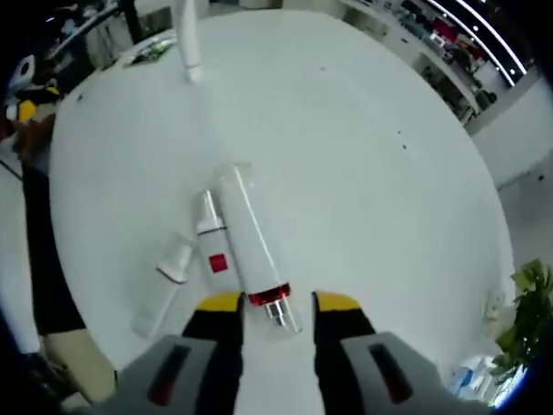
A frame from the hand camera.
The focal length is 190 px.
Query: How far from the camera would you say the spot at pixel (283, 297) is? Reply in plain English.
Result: Relative to the camera, the spot at pixel (283, 297) sits at a depth of 15.1 centimetres.
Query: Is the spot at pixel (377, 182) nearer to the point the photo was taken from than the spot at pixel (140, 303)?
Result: no
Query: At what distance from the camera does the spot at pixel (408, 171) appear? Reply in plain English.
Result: From the look of it, the spot at pixel (408, 171) is 26.6 centimetres from the camera.
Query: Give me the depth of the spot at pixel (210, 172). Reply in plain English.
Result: The estimated depth of the spot at pixel (210, 172) from the camera is 21.0 centimetres.
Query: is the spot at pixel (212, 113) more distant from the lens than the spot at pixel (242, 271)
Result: yes
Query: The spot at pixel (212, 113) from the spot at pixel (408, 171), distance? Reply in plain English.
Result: The distance from the spot at pixel (212, 113) to the spot at pixel (408, 171) is 32.7 centimetres.
